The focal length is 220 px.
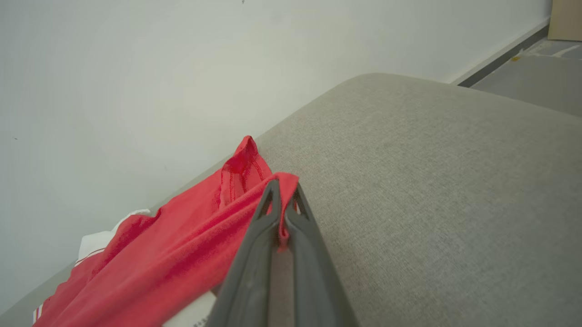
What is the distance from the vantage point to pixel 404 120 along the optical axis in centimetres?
26.4

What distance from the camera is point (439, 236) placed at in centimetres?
15.7

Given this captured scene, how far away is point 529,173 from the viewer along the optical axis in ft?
0.525

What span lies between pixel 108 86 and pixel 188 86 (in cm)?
16.0

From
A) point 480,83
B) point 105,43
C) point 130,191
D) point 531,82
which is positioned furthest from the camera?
point 480,83

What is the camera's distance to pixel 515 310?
0.377ft

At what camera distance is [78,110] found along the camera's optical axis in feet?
1.513

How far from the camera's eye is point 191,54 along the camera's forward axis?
0.479m

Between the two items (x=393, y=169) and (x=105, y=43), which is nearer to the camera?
(x=393, y=169)

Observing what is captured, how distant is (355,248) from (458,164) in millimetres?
117

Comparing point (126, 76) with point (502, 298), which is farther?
point (126, 76)

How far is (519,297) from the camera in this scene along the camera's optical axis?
0.386 ft

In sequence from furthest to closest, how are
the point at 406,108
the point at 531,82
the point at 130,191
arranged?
the point at 531,82 → the point at 130,191 → the point at 406,108

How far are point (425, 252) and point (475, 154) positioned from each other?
4.11 inches

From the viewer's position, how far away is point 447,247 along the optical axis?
15.1 centimetres

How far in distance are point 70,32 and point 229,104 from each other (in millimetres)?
331

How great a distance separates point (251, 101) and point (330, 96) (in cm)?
23.2

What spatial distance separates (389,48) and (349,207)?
581 mm

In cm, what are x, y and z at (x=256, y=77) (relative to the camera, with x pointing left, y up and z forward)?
(7.9, 20.6, 53.9)

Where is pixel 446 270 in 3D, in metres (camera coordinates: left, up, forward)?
(-0.104, -0.071, 0.142)

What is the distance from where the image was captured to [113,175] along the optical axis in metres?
0.542

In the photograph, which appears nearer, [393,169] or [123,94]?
[393,169]

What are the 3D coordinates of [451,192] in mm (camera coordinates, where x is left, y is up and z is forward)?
(-131, -25, 175)
